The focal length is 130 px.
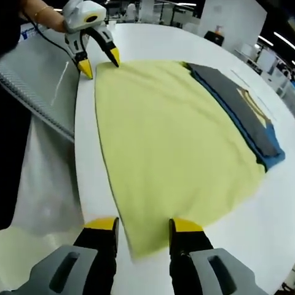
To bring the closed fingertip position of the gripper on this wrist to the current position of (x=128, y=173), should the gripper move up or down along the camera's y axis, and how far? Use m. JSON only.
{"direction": "up", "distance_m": 0.038}

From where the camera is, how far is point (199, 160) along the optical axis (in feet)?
0.520

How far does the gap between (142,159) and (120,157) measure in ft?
0.082

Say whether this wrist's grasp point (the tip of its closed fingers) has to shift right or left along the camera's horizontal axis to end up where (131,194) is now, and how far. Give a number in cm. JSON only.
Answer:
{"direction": "left", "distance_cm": 2.2}

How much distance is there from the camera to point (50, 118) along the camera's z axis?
13.1 cm

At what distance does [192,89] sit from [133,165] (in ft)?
0.658

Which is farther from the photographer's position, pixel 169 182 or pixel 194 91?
pixel 194 91

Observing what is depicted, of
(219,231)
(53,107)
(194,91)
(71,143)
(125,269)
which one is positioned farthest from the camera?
(194,91)

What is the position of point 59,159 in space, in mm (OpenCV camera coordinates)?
(-133, 16, 166)

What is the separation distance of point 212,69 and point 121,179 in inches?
17.40

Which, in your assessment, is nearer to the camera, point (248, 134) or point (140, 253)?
point (140, 253)

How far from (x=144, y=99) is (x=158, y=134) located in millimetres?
74

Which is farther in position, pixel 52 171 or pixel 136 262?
pixel 52 171

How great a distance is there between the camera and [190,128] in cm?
18.4

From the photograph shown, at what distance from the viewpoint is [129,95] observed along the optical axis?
20.7cm

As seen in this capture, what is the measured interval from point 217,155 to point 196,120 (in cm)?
6.4

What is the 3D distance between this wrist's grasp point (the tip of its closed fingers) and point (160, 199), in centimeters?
1.5

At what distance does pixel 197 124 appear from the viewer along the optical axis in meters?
0.190

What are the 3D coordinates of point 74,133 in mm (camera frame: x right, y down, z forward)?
(-108, -23, 171)

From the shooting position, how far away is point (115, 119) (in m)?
0.177

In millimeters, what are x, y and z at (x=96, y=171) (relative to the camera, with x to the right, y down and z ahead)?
(-57, 26, 137)

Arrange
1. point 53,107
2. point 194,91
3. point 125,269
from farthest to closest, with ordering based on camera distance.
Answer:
1. point 194,91
2. point 53,107
3. point 125,269

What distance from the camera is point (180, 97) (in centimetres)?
22.1

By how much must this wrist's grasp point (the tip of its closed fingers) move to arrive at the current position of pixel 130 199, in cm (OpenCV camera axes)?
(-2.2, -1.3, 0.2)

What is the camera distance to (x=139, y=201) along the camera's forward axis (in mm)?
125

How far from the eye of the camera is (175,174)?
0.145 m

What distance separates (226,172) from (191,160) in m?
0.056
